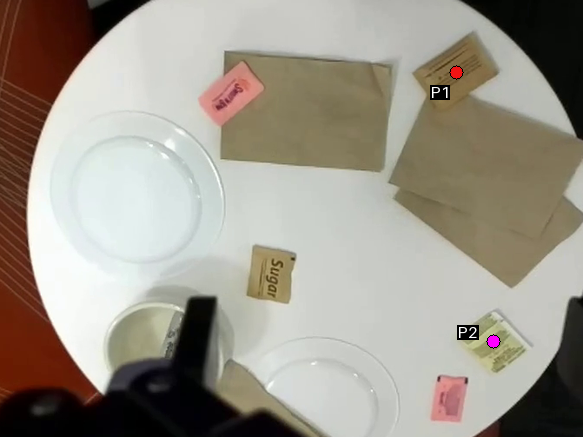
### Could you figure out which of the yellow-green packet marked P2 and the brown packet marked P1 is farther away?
the yellow-green packet

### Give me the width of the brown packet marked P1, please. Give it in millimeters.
47mm

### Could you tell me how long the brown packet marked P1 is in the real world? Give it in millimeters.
67mm

